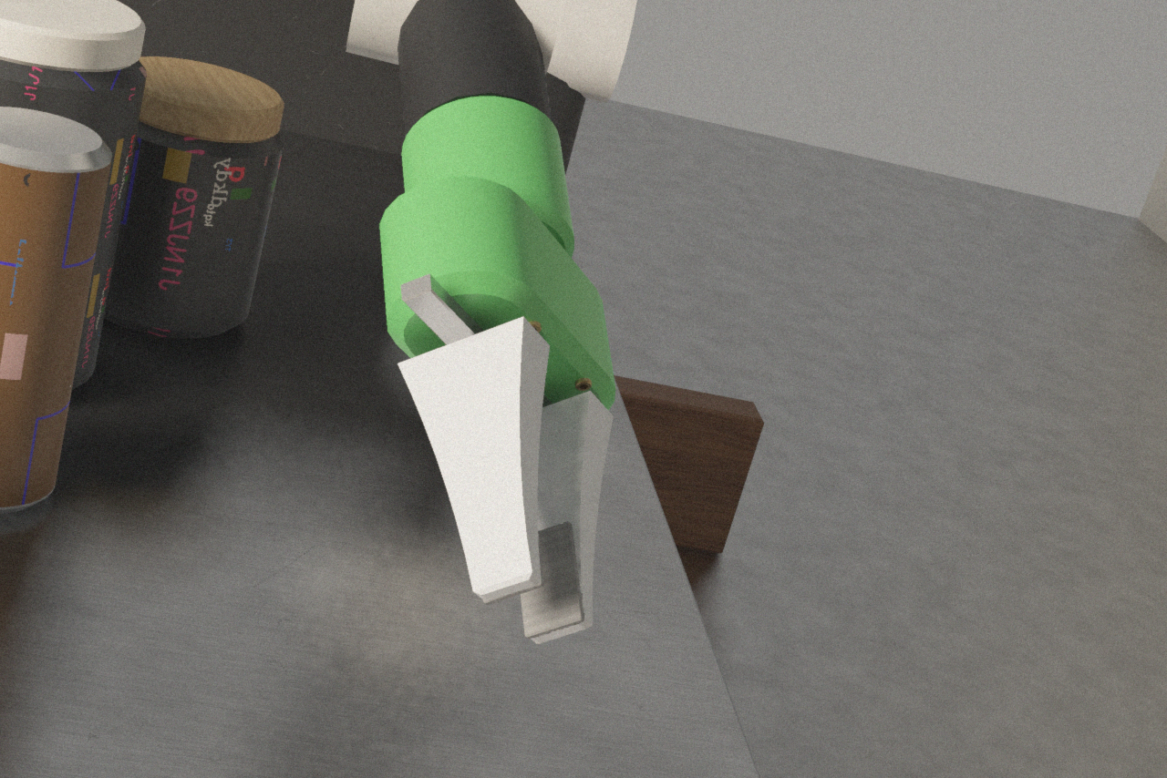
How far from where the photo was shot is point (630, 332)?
3593 mm

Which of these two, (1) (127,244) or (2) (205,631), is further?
(1) (127,244)

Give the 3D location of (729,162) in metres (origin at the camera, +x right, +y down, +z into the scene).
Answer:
(0.381, -0.590, 4.993)

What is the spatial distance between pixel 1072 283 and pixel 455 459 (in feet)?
14.547

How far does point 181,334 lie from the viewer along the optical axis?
84.9 cm

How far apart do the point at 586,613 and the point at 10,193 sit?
9.57 inches

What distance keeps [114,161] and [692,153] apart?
4.307 meters

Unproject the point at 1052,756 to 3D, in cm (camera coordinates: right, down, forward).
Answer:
(61.3, 48.1, 250.5)

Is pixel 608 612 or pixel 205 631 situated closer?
pixel 205 631

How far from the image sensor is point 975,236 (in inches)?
194.75

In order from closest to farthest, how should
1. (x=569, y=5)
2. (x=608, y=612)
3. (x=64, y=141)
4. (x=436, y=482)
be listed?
(x=64, y=141) → (x=608, y=612) → (x=436, y=482) → (x=569, y=5)

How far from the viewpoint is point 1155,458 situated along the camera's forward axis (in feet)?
12.153

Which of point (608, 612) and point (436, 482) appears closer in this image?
point (608, 612)

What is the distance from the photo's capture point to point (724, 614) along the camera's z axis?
8.644ft

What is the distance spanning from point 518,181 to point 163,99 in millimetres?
295

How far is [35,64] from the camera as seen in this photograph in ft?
2.274

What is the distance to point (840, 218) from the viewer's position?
476.3cm

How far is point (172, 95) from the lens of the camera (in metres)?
0.811

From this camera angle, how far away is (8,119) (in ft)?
2.104

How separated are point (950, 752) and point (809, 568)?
46.3cm

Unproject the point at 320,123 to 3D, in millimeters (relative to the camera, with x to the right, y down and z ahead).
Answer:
(-163, -165, 1192)

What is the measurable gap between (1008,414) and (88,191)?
3.245 metres

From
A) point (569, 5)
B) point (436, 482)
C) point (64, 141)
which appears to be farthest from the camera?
point (569, 5)
